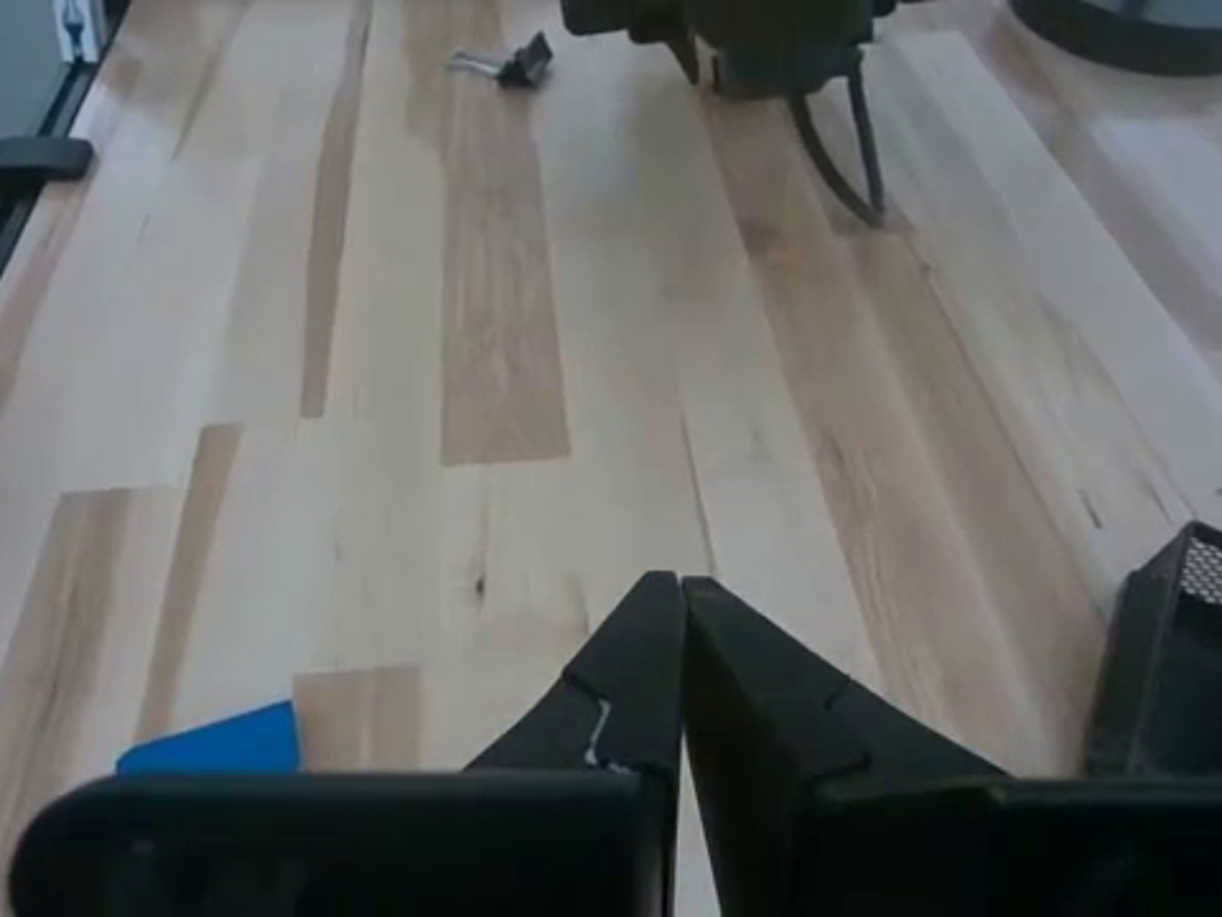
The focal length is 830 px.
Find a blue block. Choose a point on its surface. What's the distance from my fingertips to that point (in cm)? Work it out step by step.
Where the fingertips would meet: pixel (682, 605), depth ≈ 10.9 cm
Blue block: pixel (245, 742), depth ≈ 22.8 cm
Forward = object depth - fingertip depth = 22.8 - 10.9 = 11.9 cm
Right of the fingertips ≈ -11.0 cm
Down from the fingertips ≈ 5.9 cm
Straight-line distance = √(forward² + right² + down²) = √(11.9² + (-11.0)² + 5.9²) = 17.2 cm
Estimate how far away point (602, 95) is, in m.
0.443
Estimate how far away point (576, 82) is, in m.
0.451
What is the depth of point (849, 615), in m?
0.264
